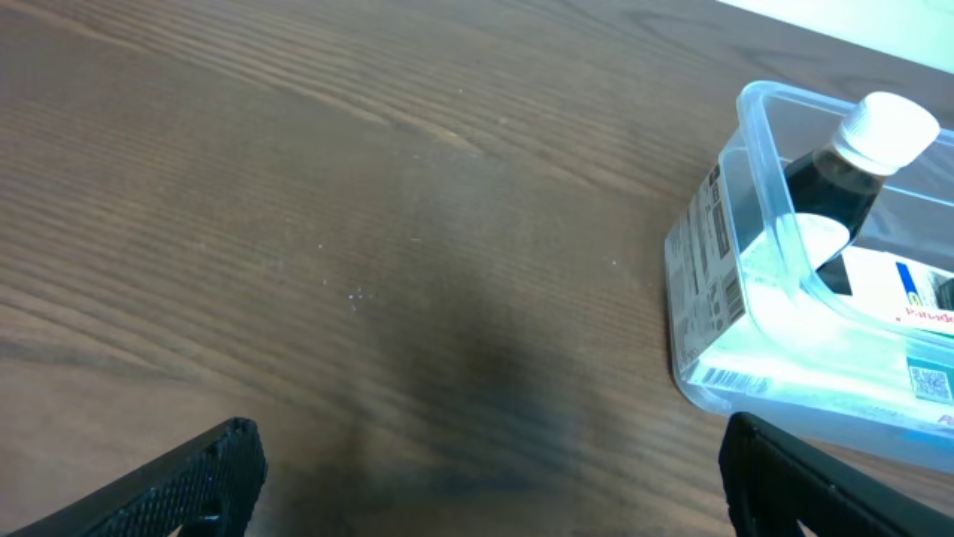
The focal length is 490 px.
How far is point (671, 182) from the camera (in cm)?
32.4
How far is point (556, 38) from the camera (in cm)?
40.4
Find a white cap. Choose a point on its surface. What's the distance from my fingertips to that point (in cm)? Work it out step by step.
Where the fingertips would meet: pixel (476, 441), depth ≈ 9.5 cm
White cap: pixel (889, 129), depth ≈ 19.0 cm
Ahead = object depth − fingertip depth = 19.0 − 9.5 = 9.5 cm
Right of the fingertips ≈ 16.3 cm
Down from the fingertips ≈ -9.0 cm
Straight-line distance = √(ahead² + right² + down²) = √(9.5² + 16.3² + (-9.0)²) = 20.9 cm
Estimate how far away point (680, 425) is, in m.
0.225
